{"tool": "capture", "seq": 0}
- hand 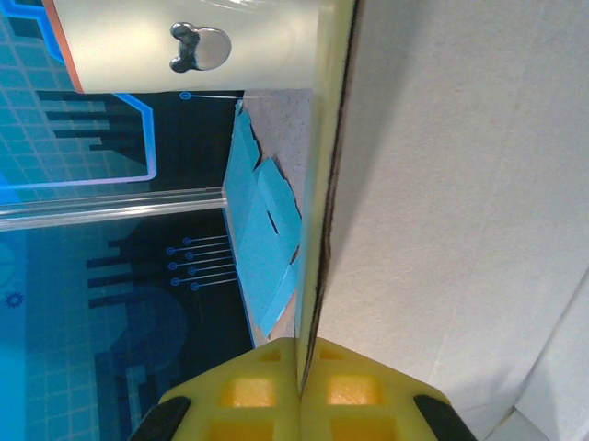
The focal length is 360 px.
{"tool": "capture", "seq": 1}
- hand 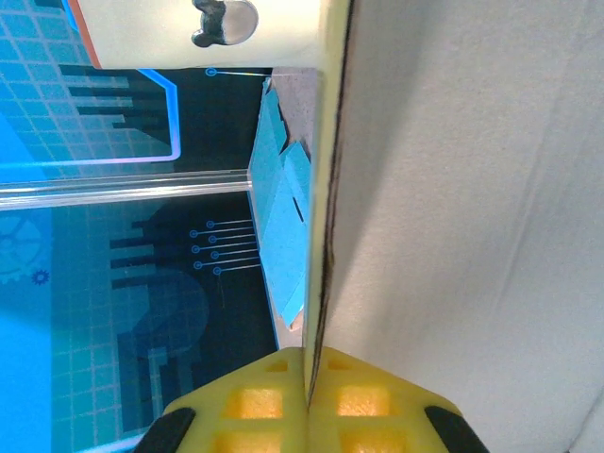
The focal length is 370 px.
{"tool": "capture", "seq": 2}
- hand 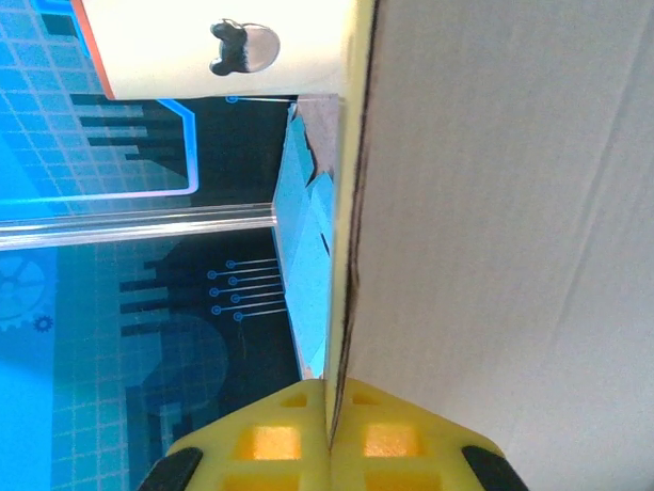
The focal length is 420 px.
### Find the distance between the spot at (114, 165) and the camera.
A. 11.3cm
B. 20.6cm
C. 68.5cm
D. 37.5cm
C

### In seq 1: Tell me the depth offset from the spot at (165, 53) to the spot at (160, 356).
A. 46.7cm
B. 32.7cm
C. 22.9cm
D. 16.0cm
A

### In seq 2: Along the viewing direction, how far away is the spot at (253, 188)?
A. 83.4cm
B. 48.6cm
A

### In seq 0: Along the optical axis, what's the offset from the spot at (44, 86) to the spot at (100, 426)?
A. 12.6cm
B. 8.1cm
A

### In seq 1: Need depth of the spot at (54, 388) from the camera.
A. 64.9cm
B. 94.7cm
A

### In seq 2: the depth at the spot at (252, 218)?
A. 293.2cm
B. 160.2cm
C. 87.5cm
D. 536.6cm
C

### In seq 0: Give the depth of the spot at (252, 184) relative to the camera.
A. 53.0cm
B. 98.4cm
A

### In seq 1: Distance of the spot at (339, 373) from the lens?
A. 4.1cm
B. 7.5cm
B

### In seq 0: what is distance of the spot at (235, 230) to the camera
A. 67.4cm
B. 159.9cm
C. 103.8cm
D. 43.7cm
A

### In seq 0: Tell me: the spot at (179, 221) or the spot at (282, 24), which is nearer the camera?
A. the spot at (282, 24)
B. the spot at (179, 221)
A

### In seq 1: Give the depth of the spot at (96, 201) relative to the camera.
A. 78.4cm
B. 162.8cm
A

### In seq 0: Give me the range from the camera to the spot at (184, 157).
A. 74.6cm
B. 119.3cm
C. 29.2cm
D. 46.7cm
A

